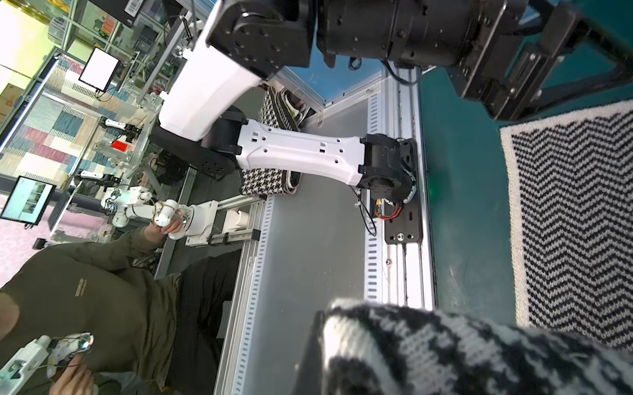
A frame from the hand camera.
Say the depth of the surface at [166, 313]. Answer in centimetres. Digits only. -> 105
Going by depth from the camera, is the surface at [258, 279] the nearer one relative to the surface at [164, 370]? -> yep
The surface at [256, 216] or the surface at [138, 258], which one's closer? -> surface at [256, 216]
